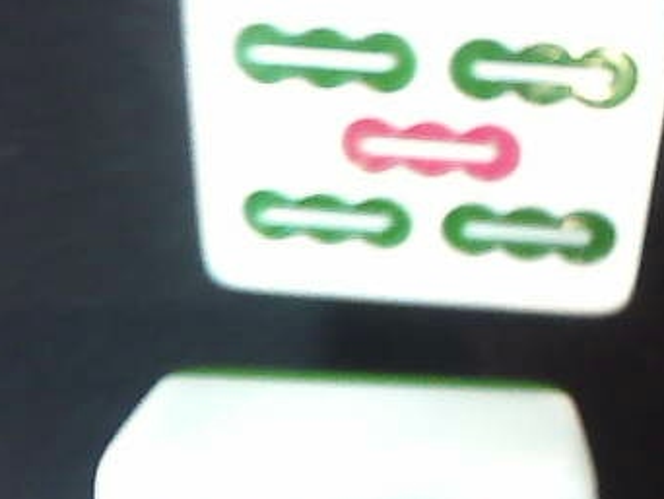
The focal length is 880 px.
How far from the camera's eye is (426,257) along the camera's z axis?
0.09 metres

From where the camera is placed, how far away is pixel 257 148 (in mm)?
88

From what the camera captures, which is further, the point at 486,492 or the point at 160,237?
the point at 160,237

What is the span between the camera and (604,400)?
11.5cm

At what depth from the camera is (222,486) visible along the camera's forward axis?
78 millimetres

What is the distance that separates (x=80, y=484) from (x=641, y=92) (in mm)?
98

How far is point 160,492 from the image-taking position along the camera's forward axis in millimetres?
78

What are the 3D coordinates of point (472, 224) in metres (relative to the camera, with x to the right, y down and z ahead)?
(0.014, -0.003, 0.087)

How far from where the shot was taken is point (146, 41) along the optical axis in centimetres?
10.8

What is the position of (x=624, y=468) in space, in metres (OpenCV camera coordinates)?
(0.041, 0.031, 0.118)

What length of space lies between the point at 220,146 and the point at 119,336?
45 millimetres

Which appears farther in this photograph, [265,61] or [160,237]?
[160,237]

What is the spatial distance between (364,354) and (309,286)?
0.096 ft

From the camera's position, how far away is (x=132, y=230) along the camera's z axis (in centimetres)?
11.7

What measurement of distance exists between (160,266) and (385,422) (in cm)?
4.8

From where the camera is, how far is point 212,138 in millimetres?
88

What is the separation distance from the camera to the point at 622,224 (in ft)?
0.28

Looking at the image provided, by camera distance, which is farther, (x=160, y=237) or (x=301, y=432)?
(x=160, y=237)

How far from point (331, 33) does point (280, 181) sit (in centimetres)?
1.5

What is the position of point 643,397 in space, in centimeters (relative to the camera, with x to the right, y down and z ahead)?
(4.2, 2.0, 11.4)

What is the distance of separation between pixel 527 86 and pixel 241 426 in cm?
4.1
